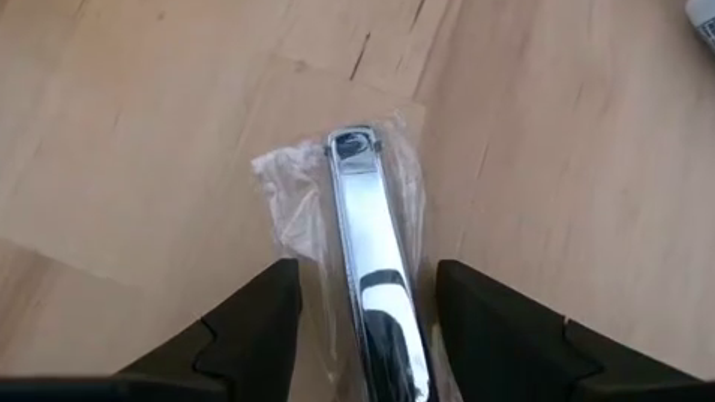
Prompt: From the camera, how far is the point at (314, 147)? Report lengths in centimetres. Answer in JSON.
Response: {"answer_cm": 11.4}

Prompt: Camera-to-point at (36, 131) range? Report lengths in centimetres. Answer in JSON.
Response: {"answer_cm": 10.9}

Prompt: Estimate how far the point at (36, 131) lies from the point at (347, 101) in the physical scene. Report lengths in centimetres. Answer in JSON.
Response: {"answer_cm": 7.4}

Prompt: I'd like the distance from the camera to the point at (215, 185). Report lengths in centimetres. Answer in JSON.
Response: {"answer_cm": 11.0}

